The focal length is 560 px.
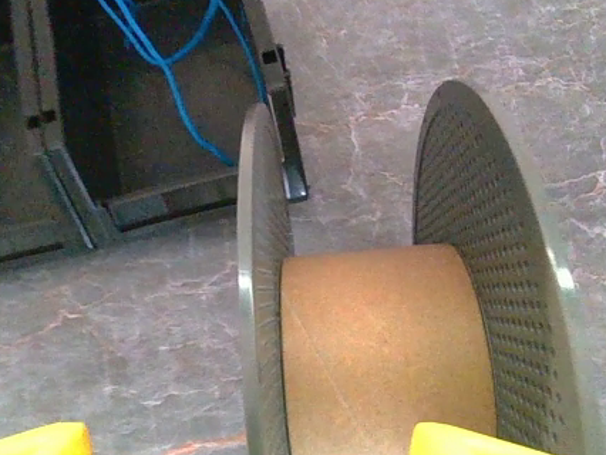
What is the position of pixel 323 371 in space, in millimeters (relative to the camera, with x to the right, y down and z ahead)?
(5, 40, 156)

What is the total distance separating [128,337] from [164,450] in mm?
66

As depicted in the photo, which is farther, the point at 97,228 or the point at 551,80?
the point at 551,80

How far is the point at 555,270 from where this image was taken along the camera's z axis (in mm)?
116

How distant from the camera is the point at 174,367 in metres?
0.309

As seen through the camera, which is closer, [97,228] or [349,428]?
[349,428]

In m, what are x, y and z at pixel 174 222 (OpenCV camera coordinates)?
(-0.071, -0.003, 0.299)

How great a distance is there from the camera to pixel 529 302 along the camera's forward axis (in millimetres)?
129

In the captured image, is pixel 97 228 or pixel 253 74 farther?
pixel 253 74

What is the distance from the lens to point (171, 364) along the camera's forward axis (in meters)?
0.309

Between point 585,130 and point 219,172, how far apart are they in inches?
8.18

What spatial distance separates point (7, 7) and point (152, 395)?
26.2 centimetres

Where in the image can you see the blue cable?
(130,23)

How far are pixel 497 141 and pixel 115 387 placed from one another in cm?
25.4

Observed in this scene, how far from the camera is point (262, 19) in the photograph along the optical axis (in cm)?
27.2

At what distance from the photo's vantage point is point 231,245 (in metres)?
0.325

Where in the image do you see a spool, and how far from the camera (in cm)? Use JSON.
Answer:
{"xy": [386, 374], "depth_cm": 15.7}

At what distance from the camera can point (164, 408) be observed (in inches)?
11.95

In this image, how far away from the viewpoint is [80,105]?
0.978 feet
